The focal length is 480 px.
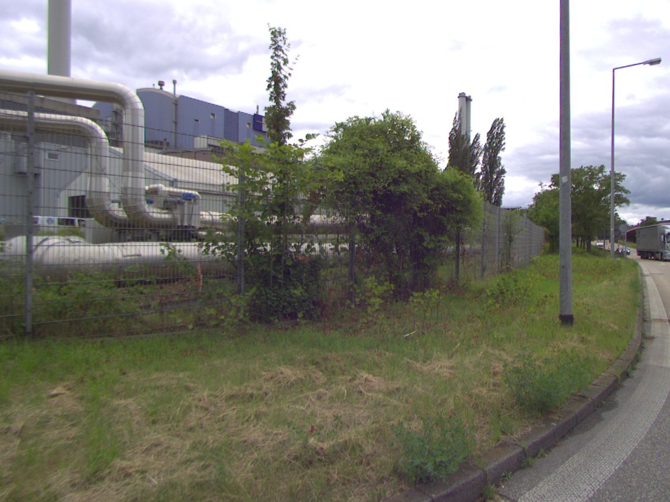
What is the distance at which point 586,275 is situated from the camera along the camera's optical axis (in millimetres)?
20152

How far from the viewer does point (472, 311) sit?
8377 millimetres

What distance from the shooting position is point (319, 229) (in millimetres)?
8232

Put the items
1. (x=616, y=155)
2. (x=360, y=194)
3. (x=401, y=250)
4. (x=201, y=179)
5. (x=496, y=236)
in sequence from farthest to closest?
1. (x=616, y=155)
2. (x=496, y=236)
3. (x=401, y=250)
4. (x=360, y=194)
5. (x=201, y=179)

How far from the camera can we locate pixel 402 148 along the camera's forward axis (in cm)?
937

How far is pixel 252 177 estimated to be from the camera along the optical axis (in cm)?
662

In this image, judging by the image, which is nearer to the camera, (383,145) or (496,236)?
(383,145)

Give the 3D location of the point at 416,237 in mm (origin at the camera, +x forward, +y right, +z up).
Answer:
(10773, 1853, 301)

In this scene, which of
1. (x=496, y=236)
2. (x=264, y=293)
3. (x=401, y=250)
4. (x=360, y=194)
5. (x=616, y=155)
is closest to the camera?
(x=264, y=293)

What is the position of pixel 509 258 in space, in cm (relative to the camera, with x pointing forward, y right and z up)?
(1860, 694, -31)

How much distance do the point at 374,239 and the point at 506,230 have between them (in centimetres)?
1071

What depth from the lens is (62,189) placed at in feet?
17.6

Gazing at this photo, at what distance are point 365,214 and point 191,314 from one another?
383cm

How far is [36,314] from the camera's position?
546 cm

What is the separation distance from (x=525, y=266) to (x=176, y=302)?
1883cm

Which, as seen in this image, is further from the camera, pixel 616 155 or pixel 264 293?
pixel 616 155

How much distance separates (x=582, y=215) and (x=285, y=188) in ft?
224

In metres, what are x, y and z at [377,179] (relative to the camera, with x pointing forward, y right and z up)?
(8.38, 0.76, 1.22)

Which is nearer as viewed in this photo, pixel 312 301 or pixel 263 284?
pixel 263 284

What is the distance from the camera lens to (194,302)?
21.5 feet

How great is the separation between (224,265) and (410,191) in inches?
150

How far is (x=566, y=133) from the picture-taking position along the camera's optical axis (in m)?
7.40

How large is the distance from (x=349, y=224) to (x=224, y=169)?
2.70 metres
